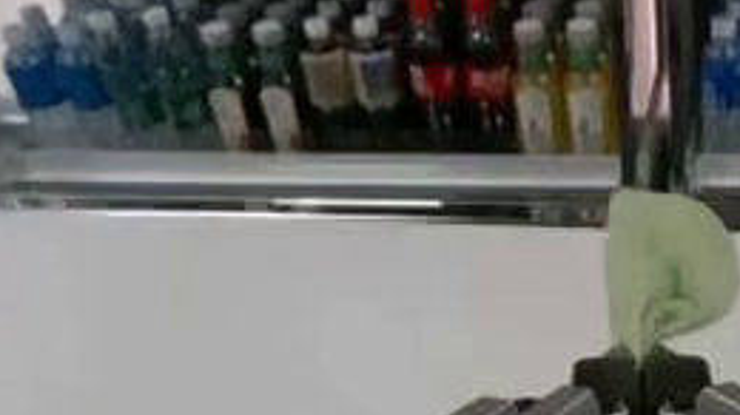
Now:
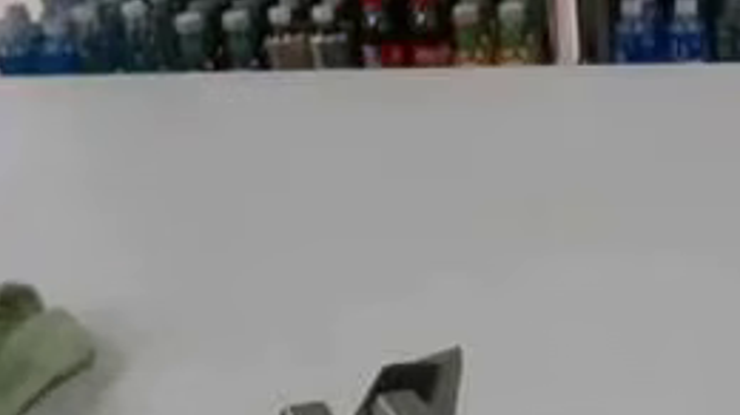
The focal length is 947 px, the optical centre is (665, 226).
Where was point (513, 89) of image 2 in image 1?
[578, 277]
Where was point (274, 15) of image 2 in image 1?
[311, 27]
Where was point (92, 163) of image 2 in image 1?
out of view
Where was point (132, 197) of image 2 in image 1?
out of view
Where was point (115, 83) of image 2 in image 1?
[7, 229]
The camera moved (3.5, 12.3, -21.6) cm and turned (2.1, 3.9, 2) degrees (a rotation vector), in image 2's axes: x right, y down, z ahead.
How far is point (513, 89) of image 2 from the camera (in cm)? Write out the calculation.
In image 1: (578, 277)
Lens distortion: small
Corrected for the turn = (578, 277) rotated by (-2.1, -3.9, -2) degrees = (515, 317)
Disparity in y = 317 − 89 = 228 px
Pixels from centre = 317 − 226 = 91 px
Depth = (focal length × move down − pixels from centre × move ahead) ÷ disparity = (947 × 12.3 − 91 × (-21.6)) ÷ 228 = (11648.1 − (-1965.6)) ÷ 228 = 13613.7 ÷ 228 = 59.7 cm
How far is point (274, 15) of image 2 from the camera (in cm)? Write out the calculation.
In image 1: (311, 27)
Lens distortion: small
Corrected for the turn = (311, 27) rotated by (-2.1, -3.9, -2) degrees = (232, 72)
Disparity in y = 72 − 15 = 57 px
Pixels from centre = 72 − 226 = -154 px
Depth = (focal length × move down − pixels from centre × move ahead) ÷ disparity = (947 × 12.3 − (-154) × (-21.6)) ÷ 57 = (11648.1 − 3326.4) ÷ 57 = 8321.7 ÷ 57 = 146.0 cm
